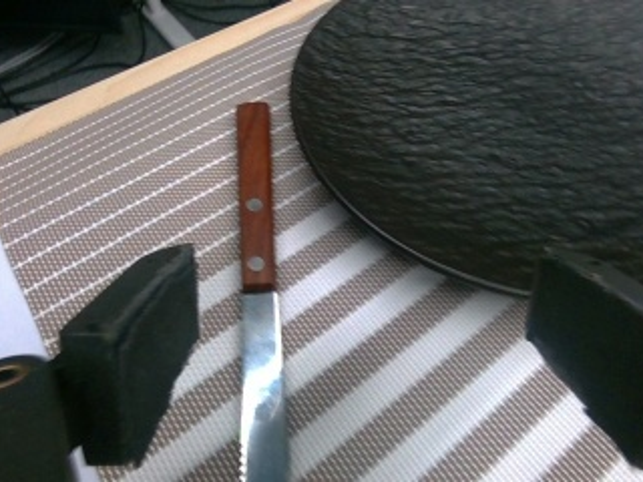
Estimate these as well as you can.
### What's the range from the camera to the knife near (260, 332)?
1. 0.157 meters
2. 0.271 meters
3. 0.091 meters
1. 0.157 meters

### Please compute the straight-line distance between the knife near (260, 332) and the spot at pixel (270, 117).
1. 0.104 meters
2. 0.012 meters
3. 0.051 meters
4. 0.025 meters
1. 0.104 meters

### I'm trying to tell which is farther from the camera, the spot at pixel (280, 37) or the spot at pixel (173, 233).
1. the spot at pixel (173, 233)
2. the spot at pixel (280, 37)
2. the spot at pixel (280, 37)

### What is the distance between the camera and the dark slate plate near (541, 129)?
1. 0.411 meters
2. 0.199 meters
2. 0.199 meters

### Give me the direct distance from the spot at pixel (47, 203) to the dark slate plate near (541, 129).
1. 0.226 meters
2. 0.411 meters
1. 0.226 meters

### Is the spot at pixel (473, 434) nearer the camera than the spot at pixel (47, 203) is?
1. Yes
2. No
1. Yes

